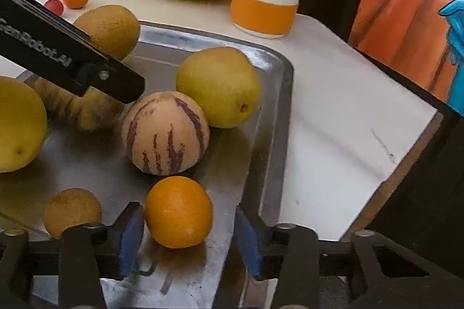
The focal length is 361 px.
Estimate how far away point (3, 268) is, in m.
0.068
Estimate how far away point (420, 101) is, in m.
0.357
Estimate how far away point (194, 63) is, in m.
0.233
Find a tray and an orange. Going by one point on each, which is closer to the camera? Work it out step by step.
Tray: pixel (276, 101), depth: about 27.2 cm
Orange: pixel (178, 211), depth: about 13.5 cm
Compare the depths: 13.5 < 27.2
Answer: orange
